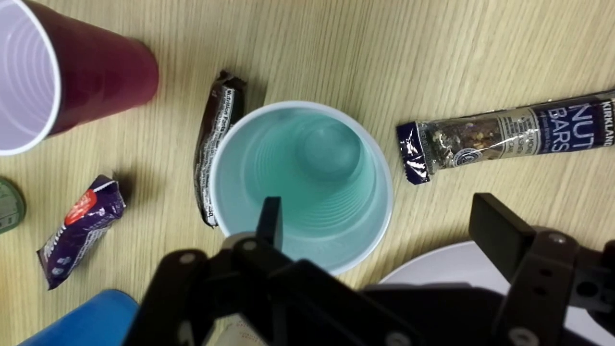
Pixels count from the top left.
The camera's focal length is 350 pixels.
Checking: how far is the surface at (437, 40) from my camera right now, in inches?
10.3 inches

please estimate depth for the surface at (497, 64)
Give it in inches.
10.2 inches

Compute the depth of the surface at (575, 286) in camera coordinates. Give it in inches.
4.5 inches

From where the camera stands, is the surface at (534, 58) or the surface at (559, 283) closer?
The surface at (559, 283)

